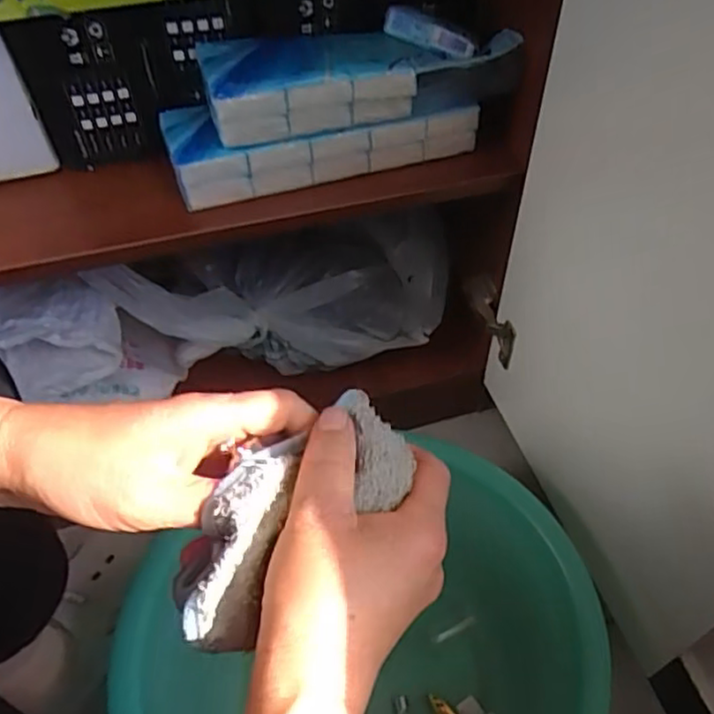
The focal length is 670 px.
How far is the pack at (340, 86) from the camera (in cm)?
52.5
